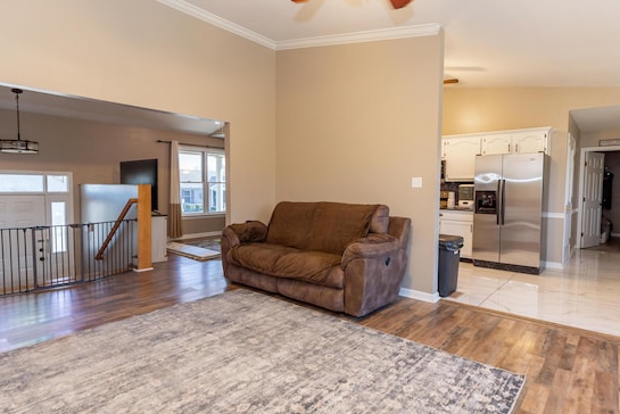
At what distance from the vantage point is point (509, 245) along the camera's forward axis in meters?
5.49

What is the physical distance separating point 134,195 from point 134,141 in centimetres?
230

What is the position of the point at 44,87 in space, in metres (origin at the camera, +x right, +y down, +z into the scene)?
(-2.24, -1.02, 3.01)

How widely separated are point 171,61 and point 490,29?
337cm

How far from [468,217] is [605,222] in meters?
5.50

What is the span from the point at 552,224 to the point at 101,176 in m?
8.36

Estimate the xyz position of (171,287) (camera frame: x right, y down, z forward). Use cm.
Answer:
(-170, 98, 436)

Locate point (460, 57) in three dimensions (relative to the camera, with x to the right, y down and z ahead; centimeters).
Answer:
(192, -191, 463)

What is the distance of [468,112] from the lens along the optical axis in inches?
247

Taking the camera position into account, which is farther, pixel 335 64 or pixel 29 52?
pixel 335 64

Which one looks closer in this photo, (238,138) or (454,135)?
(238,138)

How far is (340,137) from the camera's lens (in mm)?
4585

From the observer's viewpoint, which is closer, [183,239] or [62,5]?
[62,5]

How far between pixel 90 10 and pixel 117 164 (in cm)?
490

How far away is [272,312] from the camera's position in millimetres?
3463

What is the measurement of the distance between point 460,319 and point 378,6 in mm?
3136

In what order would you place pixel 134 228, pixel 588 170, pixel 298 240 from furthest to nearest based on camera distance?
pixel 588 170 > pixel 134 228 > pixel 298 240

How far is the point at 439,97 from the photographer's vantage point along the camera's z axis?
3.91 m

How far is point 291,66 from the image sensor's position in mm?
4943

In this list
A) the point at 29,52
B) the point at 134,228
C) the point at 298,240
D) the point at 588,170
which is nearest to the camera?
the point at 29,52

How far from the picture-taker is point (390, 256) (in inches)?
142

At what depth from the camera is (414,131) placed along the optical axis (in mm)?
4049

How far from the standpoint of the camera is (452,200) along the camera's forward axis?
248 inches
